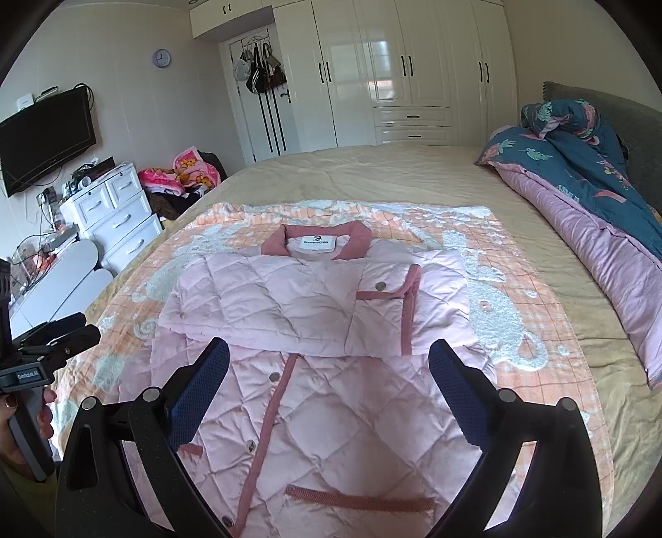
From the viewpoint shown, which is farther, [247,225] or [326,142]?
[326,142]

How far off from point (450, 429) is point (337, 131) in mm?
2619

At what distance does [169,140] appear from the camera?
5.941 feet

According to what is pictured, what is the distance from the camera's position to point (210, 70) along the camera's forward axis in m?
2.109

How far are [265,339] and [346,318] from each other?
108mm

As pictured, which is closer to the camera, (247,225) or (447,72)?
(247,225)

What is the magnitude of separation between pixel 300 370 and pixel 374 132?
2.496m

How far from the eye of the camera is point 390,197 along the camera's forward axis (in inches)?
29.67

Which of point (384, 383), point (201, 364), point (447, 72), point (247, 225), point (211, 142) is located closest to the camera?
point (201, 364)

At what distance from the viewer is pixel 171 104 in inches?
67.17

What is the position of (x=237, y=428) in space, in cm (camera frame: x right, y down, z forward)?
(-10.6, 18.1, 23.7)

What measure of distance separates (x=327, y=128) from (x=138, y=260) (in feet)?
7.304

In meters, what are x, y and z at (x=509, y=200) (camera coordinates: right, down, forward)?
(0.604, -0.239, 0.672)

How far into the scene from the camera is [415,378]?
0.264 metres

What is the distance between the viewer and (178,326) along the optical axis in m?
0.353

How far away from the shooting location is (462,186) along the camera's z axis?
785 mm

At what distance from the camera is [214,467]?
0.634 feet

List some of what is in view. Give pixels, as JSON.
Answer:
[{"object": "grey headboard", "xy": [621, 120]}]
